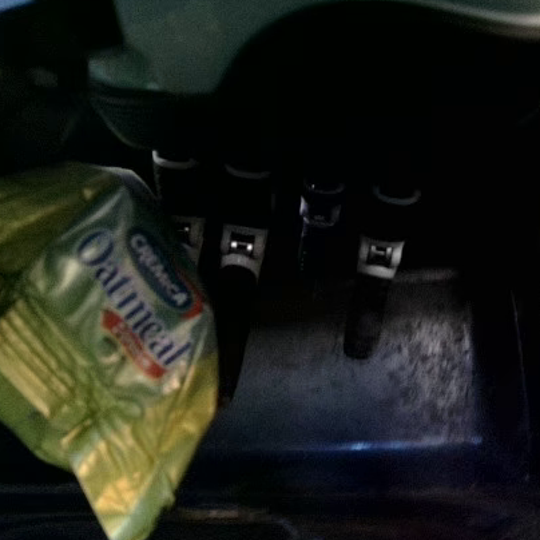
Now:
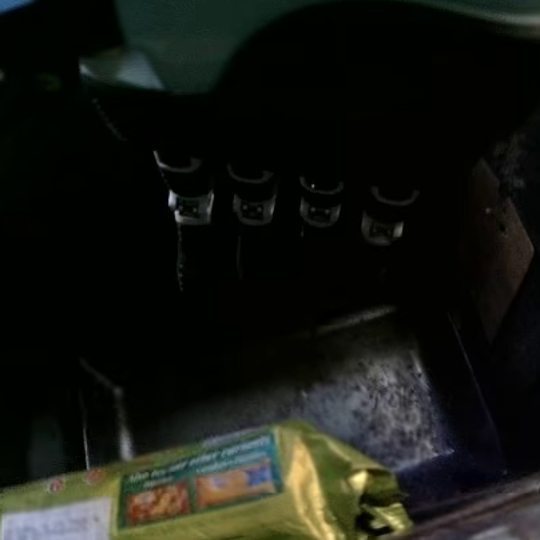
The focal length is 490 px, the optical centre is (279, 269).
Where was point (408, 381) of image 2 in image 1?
[453, 355]
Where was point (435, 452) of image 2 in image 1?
[462, 435]
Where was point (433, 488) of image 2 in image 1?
[451, 473]
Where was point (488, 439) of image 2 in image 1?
[519, 437]
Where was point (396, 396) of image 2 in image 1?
[437, 367]
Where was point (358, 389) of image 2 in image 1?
[400, 351]
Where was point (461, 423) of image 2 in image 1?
[497, 412]
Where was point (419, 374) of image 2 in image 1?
[466, 351]
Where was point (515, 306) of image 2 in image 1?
out of view
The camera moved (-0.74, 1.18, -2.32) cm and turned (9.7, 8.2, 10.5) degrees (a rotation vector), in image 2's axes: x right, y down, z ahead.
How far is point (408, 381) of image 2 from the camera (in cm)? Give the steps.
Same point in image 1: (453, 355)
Lens distortion: too large to triangulate
Depth by eye ≈ 33.8 cm
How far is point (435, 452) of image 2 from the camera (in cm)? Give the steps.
Same point in image 1: (462, 435)
Lens distortion: too large to triangulate
Depth by eye ≈ 31.2 cm
